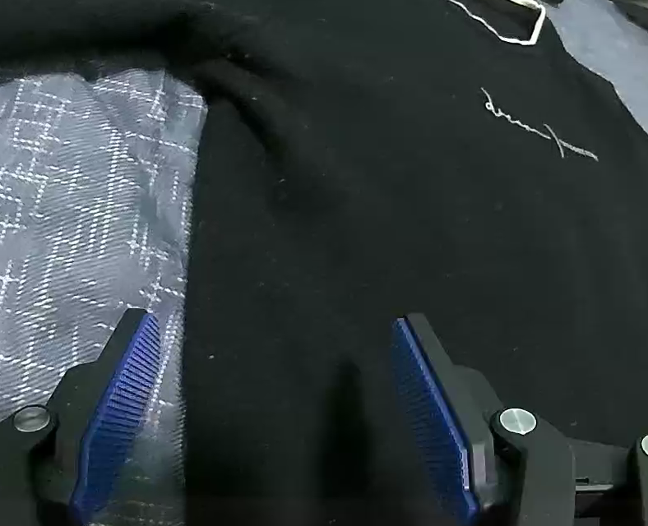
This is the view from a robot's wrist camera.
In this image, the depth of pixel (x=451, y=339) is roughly 19.3 cm.
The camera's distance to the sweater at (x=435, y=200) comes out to 21.8 cm.
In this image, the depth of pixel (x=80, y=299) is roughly 13.1 cm.
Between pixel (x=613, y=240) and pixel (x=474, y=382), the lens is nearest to pixel (x=474, y=382).
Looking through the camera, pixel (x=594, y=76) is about 42.9 cm away.
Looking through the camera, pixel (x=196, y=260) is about 15.2 cm away.
